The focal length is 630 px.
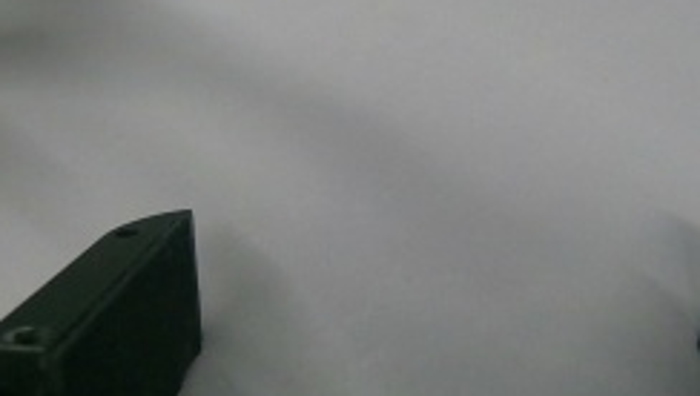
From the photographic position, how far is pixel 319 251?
0.355 feet

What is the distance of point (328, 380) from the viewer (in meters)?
0.097

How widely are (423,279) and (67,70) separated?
8.5 centimetres

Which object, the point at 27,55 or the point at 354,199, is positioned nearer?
the point at 354,199

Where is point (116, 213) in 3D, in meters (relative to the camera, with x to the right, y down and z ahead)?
(-0.041, 0.003, 0.114)

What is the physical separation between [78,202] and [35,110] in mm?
25

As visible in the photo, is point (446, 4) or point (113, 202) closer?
point (113, 202)

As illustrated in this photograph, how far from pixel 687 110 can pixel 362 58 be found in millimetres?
66

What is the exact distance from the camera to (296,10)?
137mm

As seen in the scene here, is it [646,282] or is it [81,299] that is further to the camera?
[646,282]

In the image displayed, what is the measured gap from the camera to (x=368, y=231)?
11.0cm

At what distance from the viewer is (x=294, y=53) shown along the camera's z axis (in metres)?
0.131

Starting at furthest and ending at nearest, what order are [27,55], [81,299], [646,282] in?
[27,55] → [646,282] → [81,299]

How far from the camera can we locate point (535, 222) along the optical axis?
4.28 inches

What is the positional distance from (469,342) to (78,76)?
0.093m

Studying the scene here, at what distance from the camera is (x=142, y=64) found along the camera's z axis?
131 millimetres

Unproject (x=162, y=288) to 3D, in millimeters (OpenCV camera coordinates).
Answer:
(-23, 11, 77)

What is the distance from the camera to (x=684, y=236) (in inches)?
4.18

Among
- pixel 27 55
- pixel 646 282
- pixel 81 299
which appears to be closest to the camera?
pixel 81 299

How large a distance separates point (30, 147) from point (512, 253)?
3.62 inches

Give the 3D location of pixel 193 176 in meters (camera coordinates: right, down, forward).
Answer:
(-0.029, -0.004, 0.117)

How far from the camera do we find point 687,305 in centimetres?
10.0

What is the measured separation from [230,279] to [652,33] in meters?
0.101
